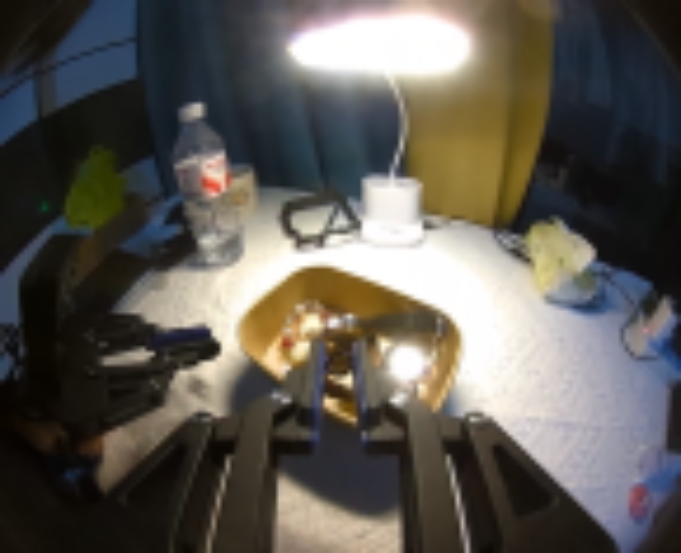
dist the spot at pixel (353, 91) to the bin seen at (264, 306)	36.2 cm
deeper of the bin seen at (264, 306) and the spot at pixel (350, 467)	the bin seen at (264, 306)
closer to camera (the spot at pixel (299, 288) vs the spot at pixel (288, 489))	the spot at pixel (288, 489)
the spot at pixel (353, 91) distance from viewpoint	34.2 cm
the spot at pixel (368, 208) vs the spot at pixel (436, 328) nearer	the spot at pixel (436, 328)
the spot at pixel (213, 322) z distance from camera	27.1 cm
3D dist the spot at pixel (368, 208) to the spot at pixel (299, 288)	19.7 cm
